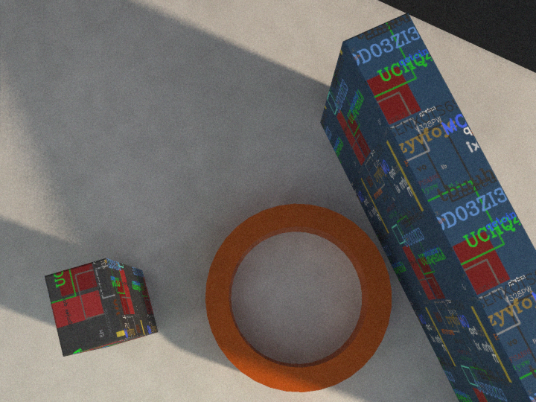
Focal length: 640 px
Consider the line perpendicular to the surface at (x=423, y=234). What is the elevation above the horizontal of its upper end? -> 0 deg
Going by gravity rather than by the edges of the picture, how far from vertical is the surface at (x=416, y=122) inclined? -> 90 deg
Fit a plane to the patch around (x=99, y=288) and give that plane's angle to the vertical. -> 90 deg
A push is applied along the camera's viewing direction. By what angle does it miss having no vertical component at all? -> 80 deg
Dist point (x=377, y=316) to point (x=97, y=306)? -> 15 centimetres
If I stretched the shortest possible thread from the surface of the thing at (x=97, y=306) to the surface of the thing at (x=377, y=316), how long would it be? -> 3 centimetres
